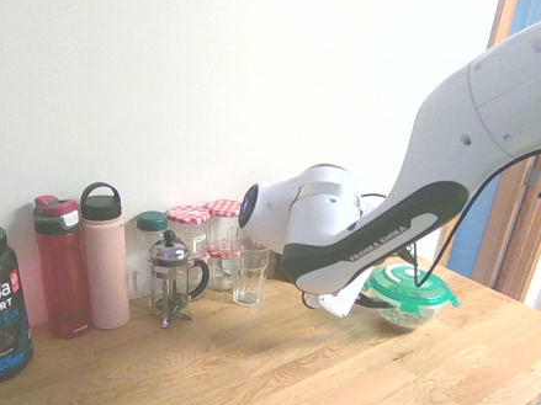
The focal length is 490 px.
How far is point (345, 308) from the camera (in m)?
0.827
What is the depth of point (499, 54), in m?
0.430
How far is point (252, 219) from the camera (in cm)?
69.2
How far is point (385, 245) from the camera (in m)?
0.554
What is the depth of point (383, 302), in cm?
86.3
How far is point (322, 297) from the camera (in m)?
0.801
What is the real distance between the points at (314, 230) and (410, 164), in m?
0.154
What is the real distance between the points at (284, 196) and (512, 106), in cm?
31.3
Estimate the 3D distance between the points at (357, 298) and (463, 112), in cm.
43.1
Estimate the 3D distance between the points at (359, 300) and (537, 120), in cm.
46.6
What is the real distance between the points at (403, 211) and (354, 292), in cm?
32.9
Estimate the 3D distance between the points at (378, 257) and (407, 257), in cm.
29.7
